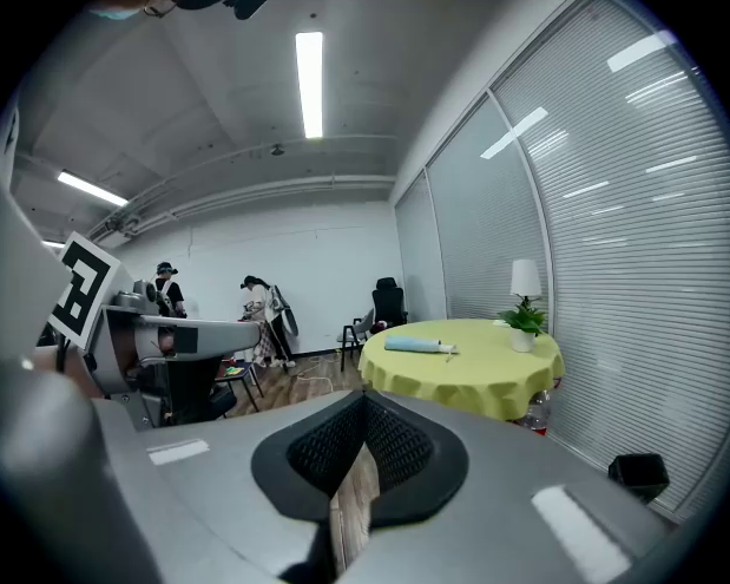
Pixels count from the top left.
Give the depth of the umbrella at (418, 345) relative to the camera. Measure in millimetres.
roughly 749 millimetres

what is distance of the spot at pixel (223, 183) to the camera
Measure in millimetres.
roughly 2466 millimetres

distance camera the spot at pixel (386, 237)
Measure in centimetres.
roughly 307.4 centimetres

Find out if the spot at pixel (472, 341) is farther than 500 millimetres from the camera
yes

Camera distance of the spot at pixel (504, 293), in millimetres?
roughly 1082 millimetres

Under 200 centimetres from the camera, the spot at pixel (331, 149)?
no

